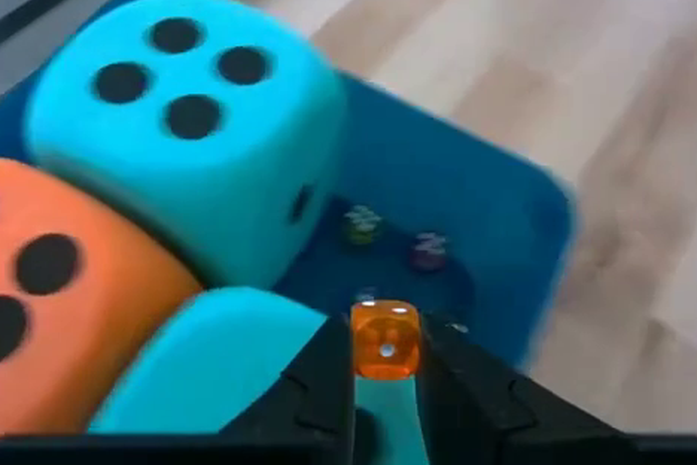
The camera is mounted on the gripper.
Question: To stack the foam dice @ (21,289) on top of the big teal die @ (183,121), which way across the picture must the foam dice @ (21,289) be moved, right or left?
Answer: right

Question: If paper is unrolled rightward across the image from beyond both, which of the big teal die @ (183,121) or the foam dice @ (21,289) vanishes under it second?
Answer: the big teal die

